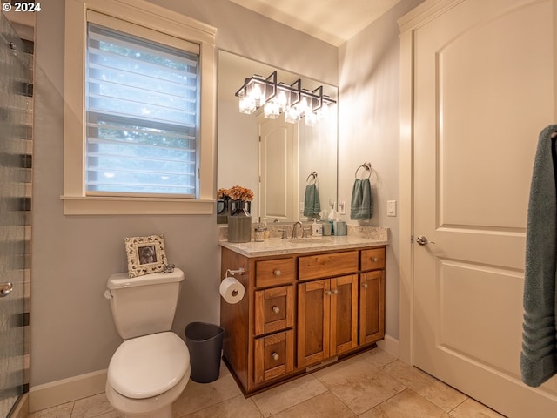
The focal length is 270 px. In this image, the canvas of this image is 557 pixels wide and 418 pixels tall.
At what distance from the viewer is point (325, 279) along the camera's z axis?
181cm

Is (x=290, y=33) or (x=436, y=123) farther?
(x=290, y=33)

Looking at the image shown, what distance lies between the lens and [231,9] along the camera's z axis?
6.74 ft

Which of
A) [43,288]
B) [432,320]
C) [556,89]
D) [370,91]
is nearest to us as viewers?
[556,89]

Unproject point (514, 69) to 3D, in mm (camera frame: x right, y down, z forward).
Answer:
(1252, -740, 1413)

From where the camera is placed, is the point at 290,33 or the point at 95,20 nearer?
the point at 95,20

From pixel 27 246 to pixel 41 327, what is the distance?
472mm

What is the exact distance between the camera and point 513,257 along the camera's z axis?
55.8 inches

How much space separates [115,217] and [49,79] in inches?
33.6

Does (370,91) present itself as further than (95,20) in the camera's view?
Yes

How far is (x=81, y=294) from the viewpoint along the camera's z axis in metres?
1.60

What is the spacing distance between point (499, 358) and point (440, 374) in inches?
16.0

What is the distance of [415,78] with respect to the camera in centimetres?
189

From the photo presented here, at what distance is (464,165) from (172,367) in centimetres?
195

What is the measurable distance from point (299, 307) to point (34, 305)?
59.9 inches

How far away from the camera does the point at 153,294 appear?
1559mm

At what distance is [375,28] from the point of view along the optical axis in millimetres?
2227

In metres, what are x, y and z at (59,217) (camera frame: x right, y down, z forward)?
(-1.28, 0.05, 1.56)

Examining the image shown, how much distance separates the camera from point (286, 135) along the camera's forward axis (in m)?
2.38

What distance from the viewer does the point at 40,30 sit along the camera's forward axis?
4.95ft

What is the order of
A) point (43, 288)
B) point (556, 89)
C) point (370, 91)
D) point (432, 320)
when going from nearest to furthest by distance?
point (556, 89)
point (43, 288)
point (432, 320)
point (370, 91)

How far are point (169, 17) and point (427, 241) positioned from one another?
7.62 ft

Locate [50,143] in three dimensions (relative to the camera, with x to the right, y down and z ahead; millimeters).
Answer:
(-1312, -377, 1532)
